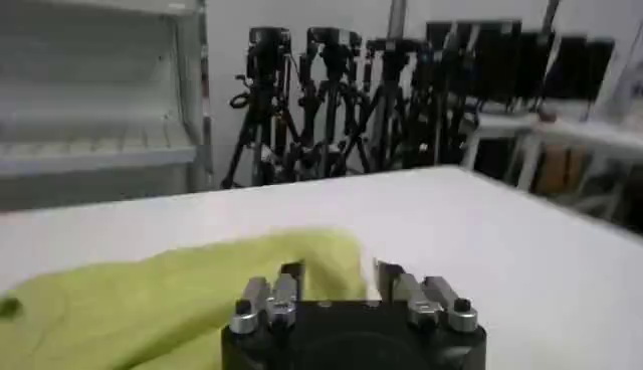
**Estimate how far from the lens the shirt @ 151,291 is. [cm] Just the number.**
26.8

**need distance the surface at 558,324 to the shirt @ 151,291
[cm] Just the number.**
35.2

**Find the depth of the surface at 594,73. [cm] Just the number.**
162.4

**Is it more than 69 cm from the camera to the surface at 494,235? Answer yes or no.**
No.

